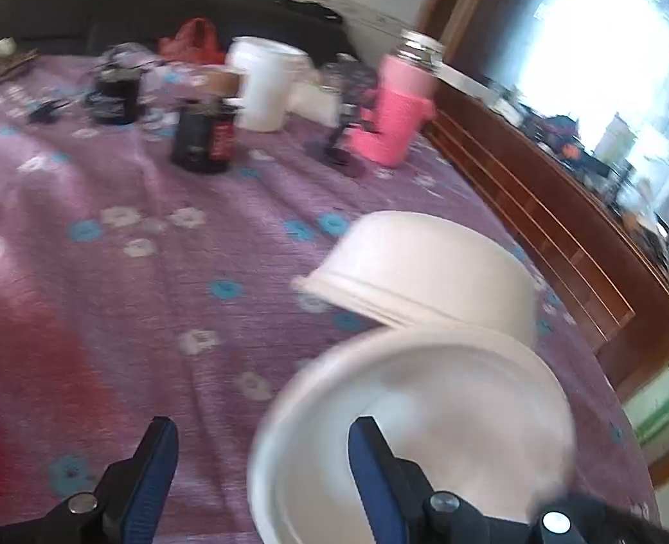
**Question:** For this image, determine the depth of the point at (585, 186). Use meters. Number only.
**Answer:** 0.909

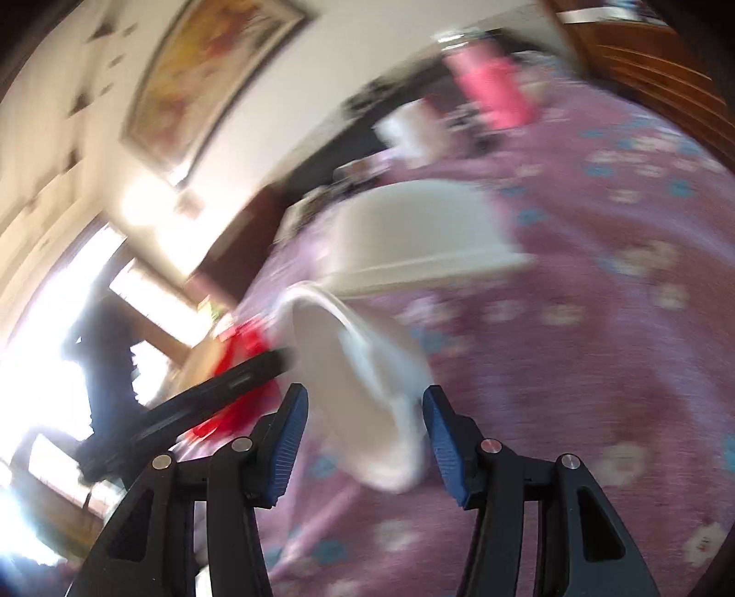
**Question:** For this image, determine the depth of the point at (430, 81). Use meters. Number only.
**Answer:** 1.031

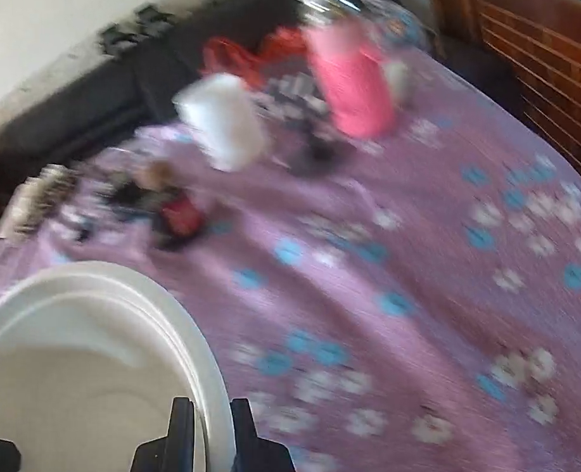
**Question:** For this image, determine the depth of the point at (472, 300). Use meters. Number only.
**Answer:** 0.269

